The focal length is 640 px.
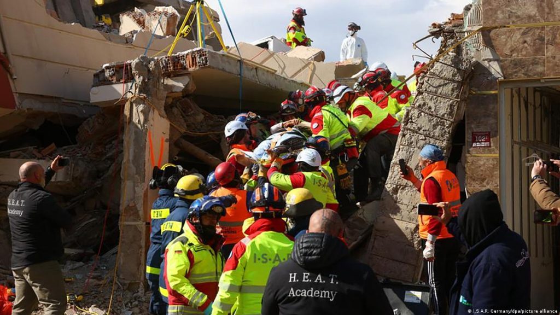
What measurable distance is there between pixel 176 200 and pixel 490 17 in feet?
14.1

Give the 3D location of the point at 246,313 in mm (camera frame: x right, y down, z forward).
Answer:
(-233, 1097, 4539)

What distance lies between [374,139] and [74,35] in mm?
5926

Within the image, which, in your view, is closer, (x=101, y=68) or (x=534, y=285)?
(x=534, y=285)

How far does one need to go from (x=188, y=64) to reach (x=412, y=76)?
11.1 feet

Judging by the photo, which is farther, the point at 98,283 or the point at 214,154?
the point at 214,154

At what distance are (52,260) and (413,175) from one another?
156 inches

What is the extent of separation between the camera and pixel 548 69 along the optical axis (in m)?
7.54

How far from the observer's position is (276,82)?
11.3 metres

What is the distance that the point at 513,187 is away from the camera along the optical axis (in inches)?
314

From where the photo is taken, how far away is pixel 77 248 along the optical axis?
1001cm

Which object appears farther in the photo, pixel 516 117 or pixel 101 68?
pixel 101 68

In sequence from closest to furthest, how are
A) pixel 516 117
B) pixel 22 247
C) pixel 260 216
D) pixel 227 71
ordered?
pixel 260 216 → pixel 22 247 → pixel 516 117 → pixel 227 71

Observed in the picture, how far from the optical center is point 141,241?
8.72m

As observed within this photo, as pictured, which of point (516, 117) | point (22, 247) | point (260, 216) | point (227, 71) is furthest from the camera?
point (227, 71)

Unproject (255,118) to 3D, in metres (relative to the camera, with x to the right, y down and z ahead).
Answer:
(-0.35, -0.56, 9.15)

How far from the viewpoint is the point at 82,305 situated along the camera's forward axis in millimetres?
8078

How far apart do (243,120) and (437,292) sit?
3.65 metres

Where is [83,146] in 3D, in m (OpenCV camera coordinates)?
(-3.32, -0.19, 10.89)

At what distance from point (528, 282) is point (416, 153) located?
13.1 ft

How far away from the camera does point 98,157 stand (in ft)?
35.1

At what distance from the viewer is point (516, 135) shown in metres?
8.10

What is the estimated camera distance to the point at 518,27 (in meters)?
7.62
